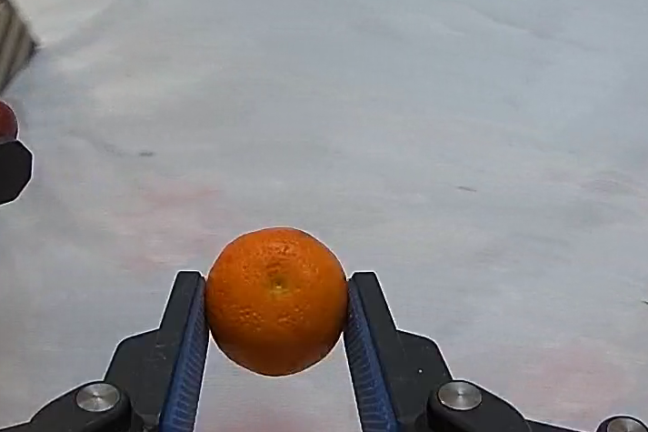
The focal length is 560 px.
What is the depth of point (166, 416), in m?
0.077
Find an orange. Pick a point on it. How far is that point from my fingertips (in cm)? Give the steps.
Where the fingertips would meet: pixel (270, 301), depth: about 12.9 cm
Orange: pixel (273, 288), depth: about 11.0 cm
Ahead = object depth - fingertip depth = 11.0 - 12.9 = -1.9 cm
Right of the fingertips: about 0.0 cm
Down from the fingertips: about -0.8 cm
Distance = sqrt(ahead^2 + right^2 + down^2) = sqrt((-1.9)^2 + 0.0^2 + (-0.8)^2) = 2.1 cm
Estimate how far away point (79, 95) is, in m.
0.241
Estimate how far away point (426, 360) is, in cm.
8.8
